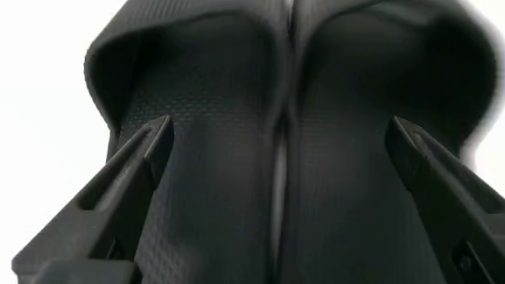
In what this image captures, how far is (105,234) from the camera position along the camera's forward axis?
74 mm

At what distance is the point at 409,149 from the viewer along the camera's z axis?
0.105 metres

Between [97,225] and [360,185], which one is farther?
[360,185]

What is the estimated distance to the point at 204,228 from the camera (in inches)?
5.03

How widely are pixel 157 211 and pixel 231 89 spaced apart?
6.8cm

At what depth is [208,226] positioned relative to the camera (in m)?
0.128

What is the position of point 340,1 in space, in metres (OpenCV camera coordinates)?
(0.040, -0.063, 0.126)

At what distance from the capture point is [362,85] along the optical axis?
14.7cm

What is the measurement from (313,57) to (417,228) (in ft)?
0.306

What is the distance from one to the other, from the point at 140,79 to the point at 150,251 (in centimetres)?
8.8

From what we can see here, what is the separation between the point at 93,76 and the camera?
136 millimetres

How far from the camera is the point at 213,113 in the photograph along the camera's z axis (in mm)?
141

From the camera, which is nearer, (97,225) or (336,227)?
(97,225)

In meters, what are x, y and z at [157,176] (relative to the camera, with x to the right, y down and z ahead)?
(-0.036, 0.013, 0.110)

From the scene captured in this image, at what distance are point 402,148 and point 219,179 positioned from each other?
0.079 metres

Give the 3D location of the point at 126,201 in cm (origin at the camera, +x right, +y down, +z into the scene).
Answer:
(-3.8, 1.8, 8.7)

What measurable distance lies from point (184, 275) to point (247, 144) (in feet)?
0.204

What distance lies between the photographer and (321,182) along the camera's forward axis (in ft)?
0.426

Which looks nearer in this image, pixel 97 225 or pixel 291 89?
pixel 97 225

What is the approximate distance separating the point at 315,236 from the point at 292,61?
0.264ft

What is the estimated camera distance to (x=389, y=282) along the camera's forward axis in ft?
0.370
